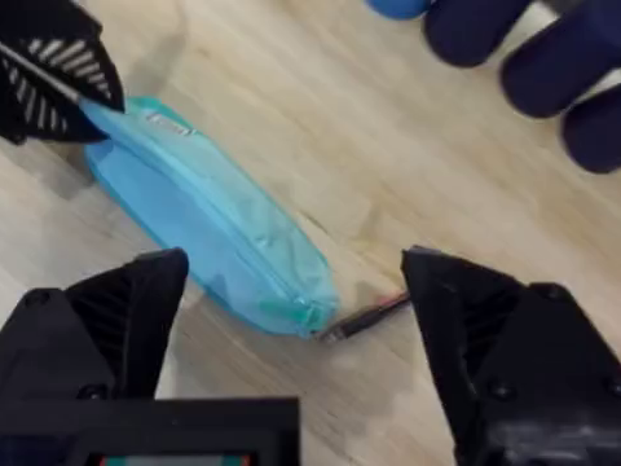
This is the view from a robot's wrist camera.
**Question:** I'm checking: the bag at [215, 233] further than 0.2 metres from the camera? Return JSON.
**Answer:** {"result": true}

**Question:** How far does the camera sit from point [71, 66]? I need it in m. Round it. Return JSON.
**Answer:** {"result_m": 0.28}

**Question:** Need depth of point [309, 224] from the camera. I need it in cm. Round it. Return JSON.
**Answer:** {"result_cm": 40}

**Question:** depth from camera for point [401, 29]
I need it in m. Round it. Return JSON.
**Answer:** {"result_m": 0.44}

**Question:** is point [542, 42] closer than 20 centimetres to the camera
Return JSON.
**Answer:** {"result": false}

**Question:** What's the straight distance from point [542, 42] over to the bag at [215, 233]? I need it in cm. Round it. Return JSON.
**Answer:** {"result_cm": 32}

